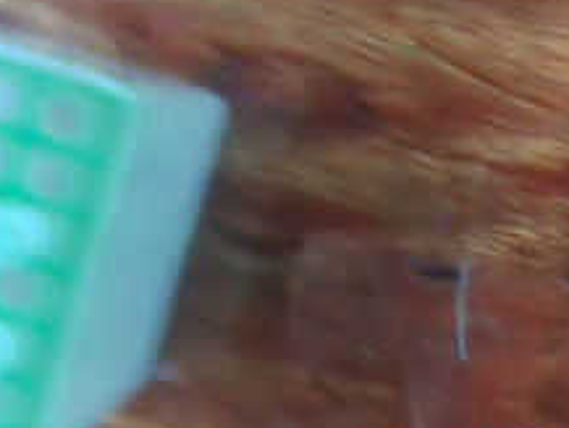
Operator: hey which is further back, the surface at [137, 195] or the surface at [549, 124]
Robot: surface at [549, 124]
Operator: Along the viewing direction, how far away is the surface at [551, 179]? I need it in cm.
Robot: 46
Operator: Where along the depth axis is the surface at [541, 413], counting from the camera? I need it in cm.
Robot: 47
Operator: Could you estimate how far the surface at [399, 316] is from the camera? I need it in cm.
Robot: 47
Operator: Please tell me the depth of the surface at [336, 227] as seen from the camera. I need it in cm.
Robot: 48
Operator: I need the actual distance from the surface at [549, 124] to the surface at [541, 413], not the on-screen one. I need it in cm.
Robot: 11
